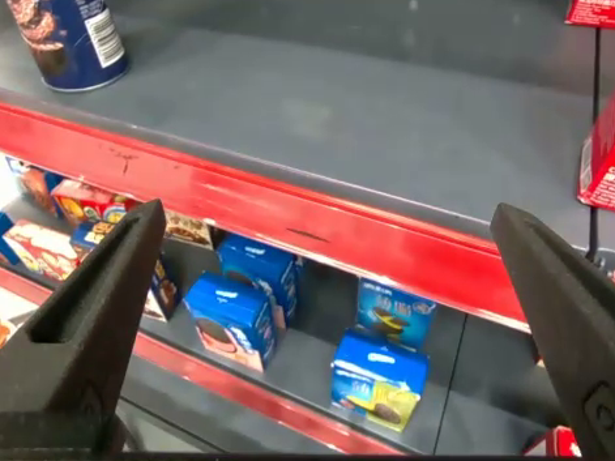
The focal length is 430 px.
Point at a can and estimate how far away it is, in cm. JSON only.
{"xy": [63, 20], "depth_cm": 28.6}
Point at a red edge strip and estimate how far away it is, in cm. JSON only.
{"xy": [307, 422], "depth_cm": 59.5}
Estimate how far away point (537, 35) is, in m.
0.34
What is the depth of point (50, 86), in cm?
32.6
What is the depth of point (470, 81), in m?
0.30
